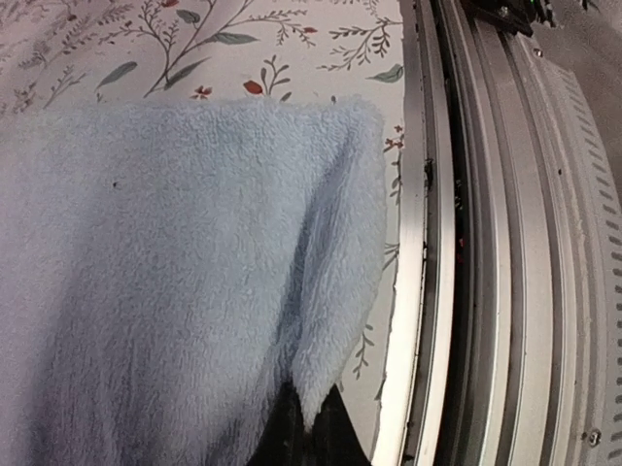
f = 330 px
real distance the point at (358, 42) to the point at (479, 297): 16 centimetres
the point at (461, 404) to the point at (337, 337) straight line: 7 centimetres
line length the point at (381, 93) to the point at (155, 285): 14 centimetres
